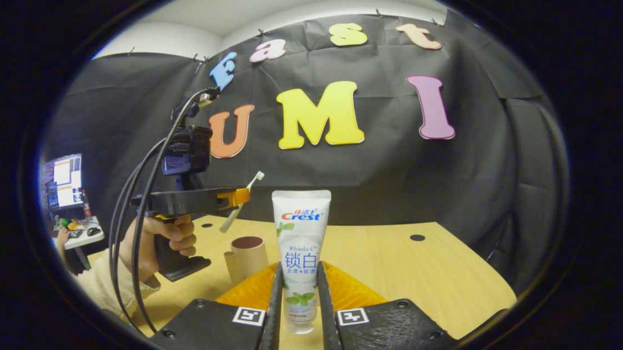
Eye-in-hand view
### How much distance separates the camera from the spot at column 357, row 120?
approx. 627 millimetres

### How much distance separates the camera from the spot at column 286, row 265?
approx. 113 millimetres

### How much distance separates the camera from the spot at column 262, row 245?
approx. 316 millimetres

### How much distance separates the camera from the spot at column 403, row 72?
approx. 544 millimetres

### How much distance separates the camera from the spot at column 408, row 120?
approx. 530 millimetres

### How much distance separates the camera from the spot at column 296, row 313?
approx. 110 millimetres

